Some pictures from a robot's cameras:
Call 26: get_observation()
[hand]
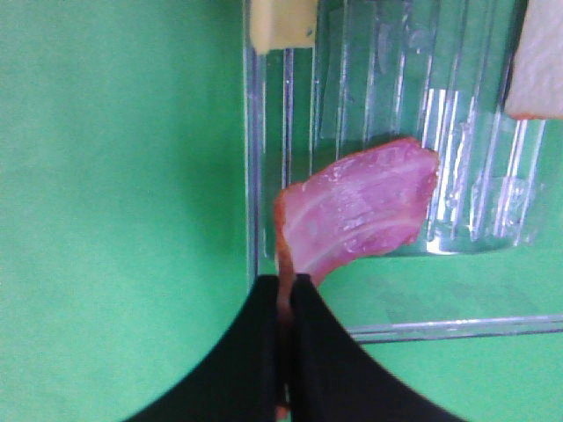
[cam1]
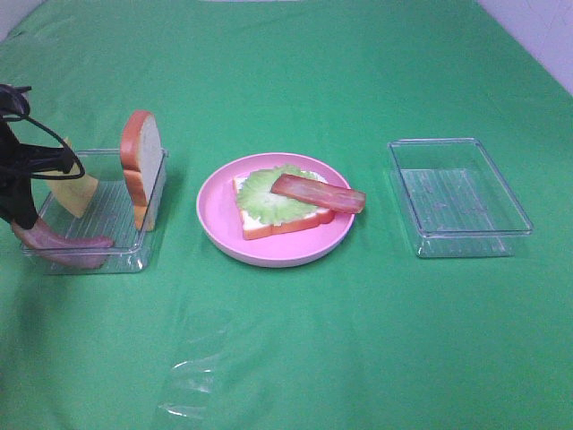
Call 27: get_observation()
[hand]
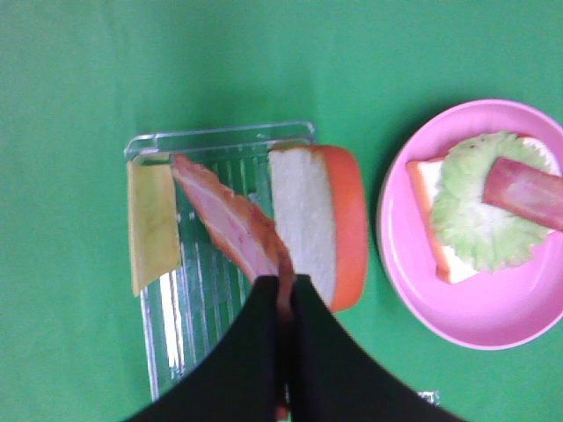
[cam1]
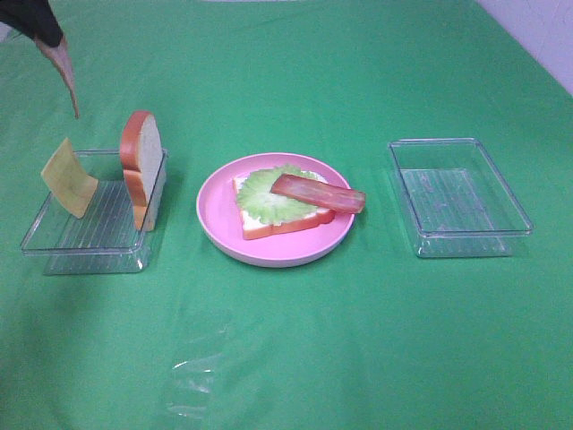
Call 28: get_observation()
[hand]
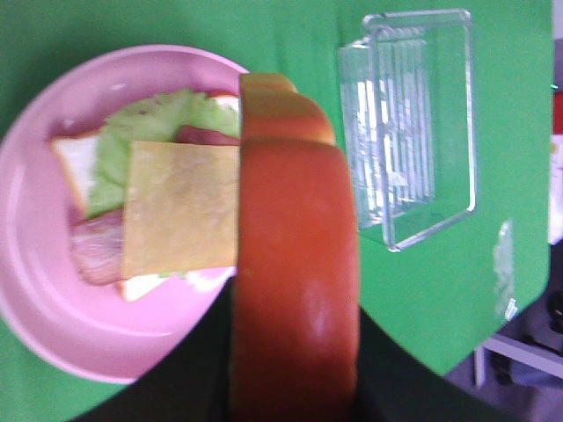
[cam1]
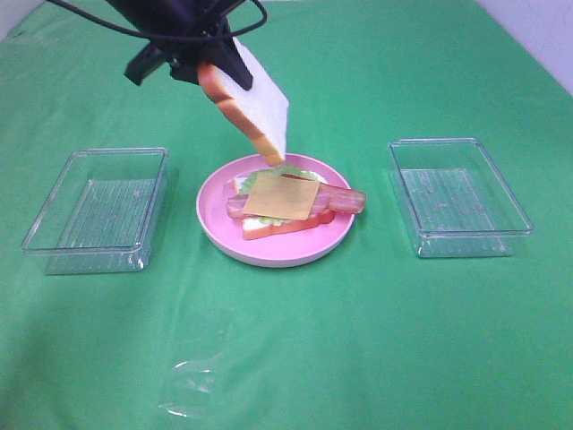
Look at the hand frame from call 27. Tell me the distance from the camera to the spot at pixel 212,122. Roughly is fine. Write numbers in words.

three hundred fifty-three millimetres

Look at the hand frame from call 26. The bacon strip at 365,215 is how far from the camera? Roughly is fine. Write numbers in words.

one hundred seventy-five millimetres

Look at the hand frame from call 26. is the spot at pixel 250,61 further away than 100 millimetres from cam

yes

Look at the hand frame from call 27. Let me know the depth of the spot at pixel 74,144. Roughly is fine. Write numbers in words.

three hundred thirty-two millimetres

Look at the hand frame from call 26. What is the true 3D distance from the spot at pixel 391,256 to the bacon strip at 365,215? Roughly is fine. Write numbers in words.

thirty-five millimetres

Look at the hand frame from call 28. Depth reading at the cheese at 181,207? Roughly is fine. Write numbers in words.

two hundred seventy millimetres

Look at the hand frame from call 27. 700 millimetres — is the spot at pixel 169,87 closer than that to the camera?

yes

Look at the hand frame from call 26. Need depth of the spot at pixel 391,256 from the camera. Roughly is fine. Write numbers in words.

one hundred ninety-eight millimetres

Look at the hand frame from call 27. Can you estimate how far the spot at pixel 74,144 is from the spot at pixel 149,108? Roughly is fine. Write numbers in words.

sixty-two millimetres

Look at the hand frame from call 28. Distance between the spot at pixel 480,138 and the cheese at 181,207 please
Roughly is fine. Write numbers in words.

four hundred one millimetres

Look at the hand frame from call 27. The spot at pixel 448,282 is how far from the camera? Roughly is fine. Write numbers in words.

three hundred seventy-four millimetres

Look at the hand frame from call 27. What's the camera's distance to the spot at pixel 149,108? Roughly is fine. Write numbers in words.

three hundred forty-three millimetres

